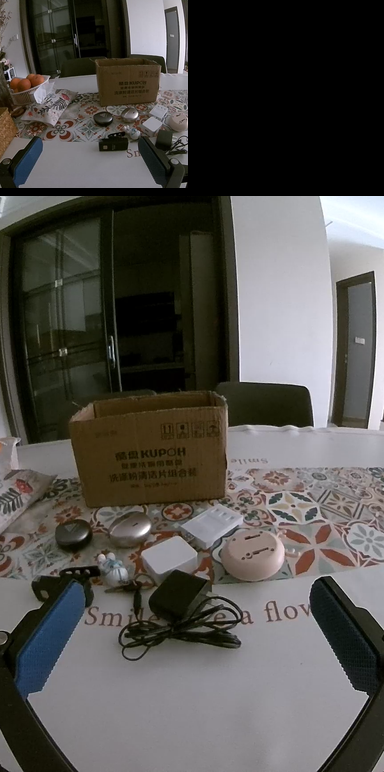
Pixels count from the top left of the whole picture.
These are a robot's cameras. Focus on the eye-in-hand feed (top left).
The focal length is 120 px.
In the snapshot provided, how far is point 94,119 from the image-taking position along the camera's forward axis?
0.343m

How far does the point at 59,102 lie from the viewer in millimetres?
395

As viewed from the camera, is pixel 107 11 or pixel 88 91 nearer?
pixel 88 91

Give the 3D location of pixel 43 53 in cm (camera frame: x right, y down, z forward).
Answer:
(-79.3, -66.7, 164.9)

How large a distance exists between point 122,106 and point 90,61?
1.817 feet

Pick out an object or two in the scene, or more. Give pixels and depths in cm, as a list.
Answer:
- open cardboard box (128,82): 37.9 cm
- black round case (103,119): 33.0 cm
- small figurine (133,132): 26.9 cm
- white flat box (158,110): 34.7 cm
- white cube charger (152,126): 28.0 cm
- fabric tissue cover (50,106): 35.5 cm

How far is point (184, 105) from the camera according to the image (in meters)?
0.381

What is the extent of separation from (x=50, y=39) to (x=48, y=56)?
282mm

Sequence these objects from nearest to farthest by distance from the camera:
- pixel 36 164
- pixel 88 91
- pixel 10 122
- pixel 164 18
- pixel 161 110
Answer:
pixel 36 164
pixel 10 122
pixel 161 110
pixel 88 91
pixel 164 18

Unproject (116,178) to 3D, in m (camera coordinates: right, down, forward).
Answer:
(0.047, 0.170, 0.186)

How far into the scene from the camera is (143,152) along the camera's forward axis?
3.51 inches

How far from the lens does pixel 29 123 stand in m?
0.353

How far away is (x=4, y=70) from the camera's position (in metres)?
1.389

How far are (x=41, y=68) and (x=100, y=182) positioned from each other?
6.263ft

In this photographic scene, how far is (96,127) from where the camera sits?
335mm

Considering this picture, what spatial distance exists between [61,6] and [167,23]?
3393mm

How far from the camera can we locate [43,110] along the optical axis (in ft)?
1.109

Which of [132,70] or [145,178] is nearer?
[145,178]
